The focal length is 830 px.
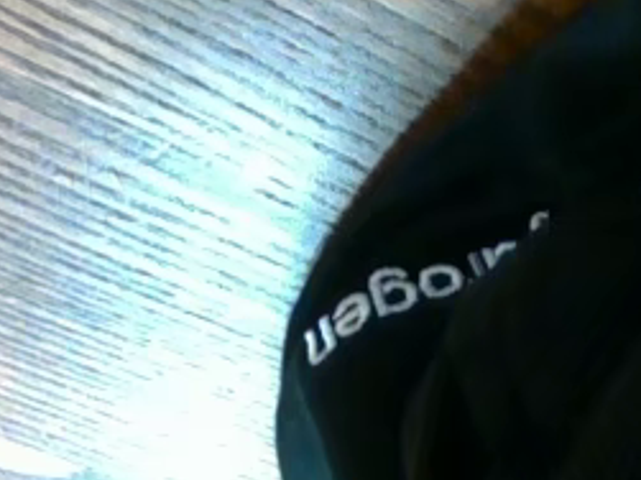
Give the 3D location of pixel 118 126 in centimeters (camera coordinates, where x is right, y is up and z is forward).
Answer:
(-3.2, 1.9, 14.4)

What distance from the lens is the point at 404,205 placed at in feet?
0.45

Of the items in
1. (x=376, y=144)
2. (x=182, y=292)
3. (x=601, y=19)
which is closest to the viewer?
(x=601, y=19)

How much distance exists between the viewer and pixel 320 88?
0.436ft

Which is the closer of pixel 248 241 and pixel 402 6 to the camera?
pixel 402 6

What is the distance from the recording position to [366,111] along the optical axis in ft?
0.44

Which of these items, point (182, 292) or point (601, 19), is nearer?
point (601, 19)

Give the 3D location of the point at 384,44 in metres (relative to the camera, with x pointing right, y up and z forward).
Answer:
(0.010, 0.030, 0.126)

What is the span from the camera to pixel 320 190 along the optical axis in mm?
144

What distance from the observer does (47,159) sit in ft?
0.50

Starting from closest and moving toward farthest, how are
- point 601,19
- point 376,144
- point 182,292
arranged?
1. point 601,19
2. point 376,144
3. point 182,292

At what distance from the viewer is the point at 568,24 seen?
0.384 ft

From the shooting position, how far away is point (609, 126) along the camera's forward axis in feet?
0.40

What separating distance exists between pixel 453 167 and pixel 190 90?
4.3 centimetres

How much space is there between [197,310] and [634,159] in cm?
8.7

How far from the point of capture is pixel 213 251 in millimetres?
156

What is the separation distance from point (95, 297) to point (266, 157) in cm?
4.8

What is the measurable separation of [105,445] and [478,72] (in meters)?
0.12

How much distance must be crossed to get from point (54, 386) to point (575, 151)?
0.391 ft

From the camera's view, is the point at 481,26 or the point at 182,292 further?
the point at 182,292

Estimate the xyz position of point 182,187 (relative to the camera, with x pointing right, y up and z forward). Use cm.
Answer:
(-2.3, 0.9, 14.9)

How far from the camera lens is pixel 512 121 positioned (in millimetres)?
125

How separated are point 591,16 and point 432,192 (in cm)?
3.7
